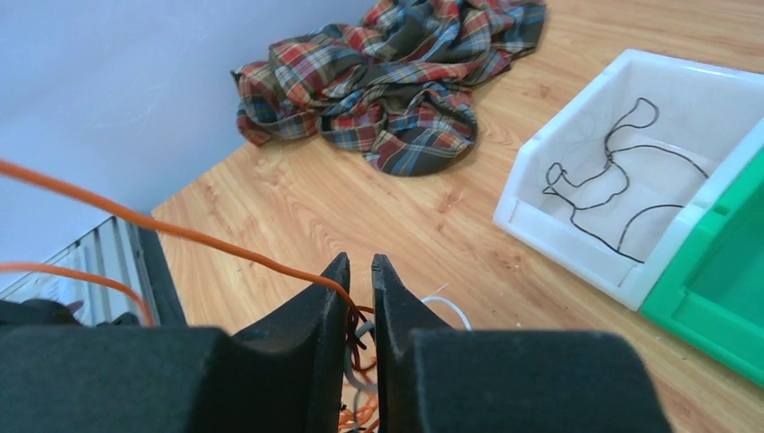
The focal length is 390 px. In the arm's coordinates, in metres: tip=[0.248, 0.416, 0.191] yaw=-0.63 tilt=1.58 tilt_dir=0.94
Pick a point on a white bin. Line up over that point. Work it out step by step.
White bin: pixel (706, 96)
Going straight down, the gripper lands at: (446, 397)
Error right in the image ≈ 0.232 m
Error up in the image ≈ 0.176 m
Image right, in the arm's axes = (cos(yaw), sin(yaw)) = (cos(-0.63), sin(-0.63)) = (0.808, -0.589)
Image up, in the arm's axes = (-sin(yaw), cos(yaw)) = (0.589, 0.808)
Move = error right × image right + error up × image up = 0.232 × (0.808, -0.589) + 0.176 × (0.589, 0.808) = (0.291, 0.006) m
New position = tip + move = (0.248, 0.416) + (0.291, 0.006) = (0.539, 0.422) m
Length of the move = √(0.291² + 0.006²) = 0.291 m
Lined up before moving (within 0.02 m)? 0.291 ≥ 0.02, so no
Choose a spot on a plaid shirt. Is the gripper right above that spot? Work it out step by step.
Plaid shirt: pixel (364, 83)
Going straight down, the gripper lands at: (446, 397)
Error right in the image ≈ -0.044 m
Error up in the image ≈ 0.319 m
Image right, in the arm's axes = (cos(yaw), sin(yaw)) = (cos(-0.63), sin(-0.63)) = (0.808, -0.589)
Image up, in the arm's axes = (-sin(yaw), cos(yaw)) = (0.589, 0.808)
Move = error right × image right + error up × image up = -0.044 × (0.808, -0.589) + 0.319 × (0.589, 0.808) = (0.152, 0.284) m
New position = tip + move = (0.248, 0.416) + (0.152, 0.284) = (0.400, 0.700) m
Length of the move = √(0.152² + 0.284²) = 0.322 m
Lined up (within 0.02 m)? 0.322 ≥ 0.02, so no
